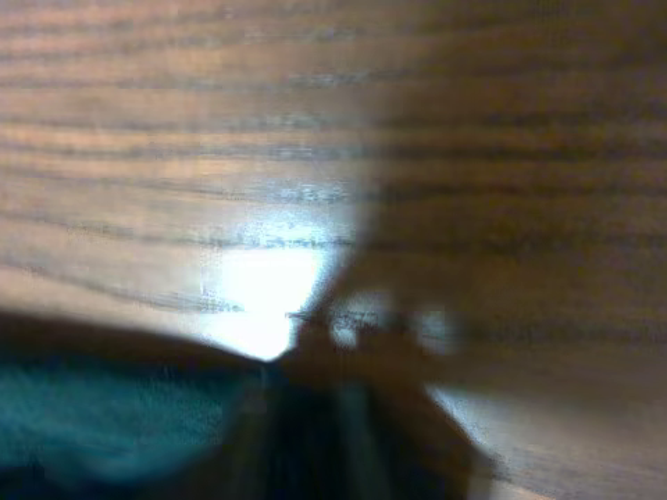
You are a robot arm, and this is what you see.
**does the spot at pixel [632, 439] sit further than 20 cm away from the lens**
No

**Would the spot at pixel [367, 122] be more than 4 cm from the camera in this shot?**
Yes

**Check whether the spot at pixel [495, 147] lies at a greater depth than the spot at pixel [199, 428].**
No

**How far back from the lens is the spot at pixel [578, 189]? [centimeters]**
7.7 cm or so.

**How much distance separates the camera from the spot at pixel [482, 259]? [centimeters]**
That's 8.5 cm.

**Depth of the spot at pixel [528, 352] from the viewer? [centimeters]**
That's 8.8 cm.

